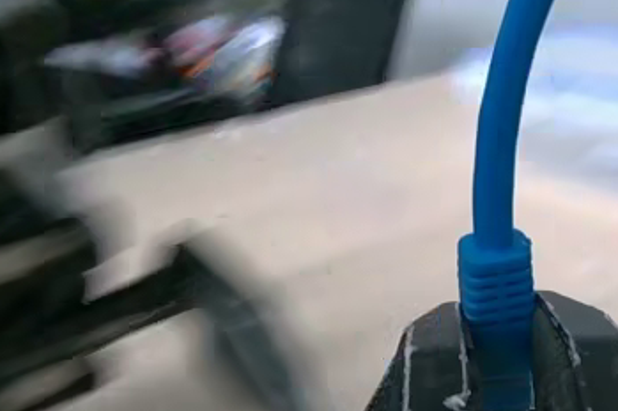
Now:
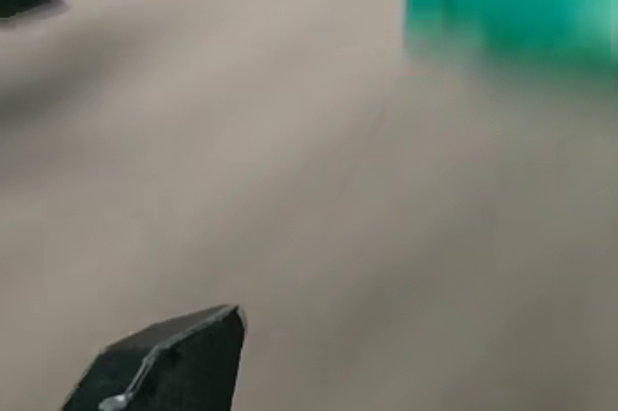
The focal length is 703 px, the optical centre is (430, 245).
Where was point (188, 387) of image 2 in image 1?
on the gripper
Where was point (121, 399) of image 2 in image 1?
on the gripper
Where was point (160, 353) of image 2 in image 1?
on the gripper
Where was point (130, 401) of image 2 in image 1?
on the gripper
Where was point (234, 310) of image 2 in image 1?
on the gripper
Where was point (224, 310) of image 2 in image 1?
on the gripper
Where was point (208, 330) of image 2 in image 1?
on the gripper
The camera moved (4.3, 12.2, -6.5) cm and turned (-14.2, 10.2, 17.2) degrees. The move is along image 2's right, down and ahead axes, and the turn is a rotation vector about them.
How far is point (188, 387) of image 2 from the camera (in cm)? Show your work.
Same point in image 1: it moves with the camera, so can't triangulate
Depth ~ 8.0 cm
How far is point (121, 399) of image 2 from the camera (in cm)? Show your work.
Same point in image 1: it moves with the camera, so can't triangulate
Depth ~ 6.7 cm
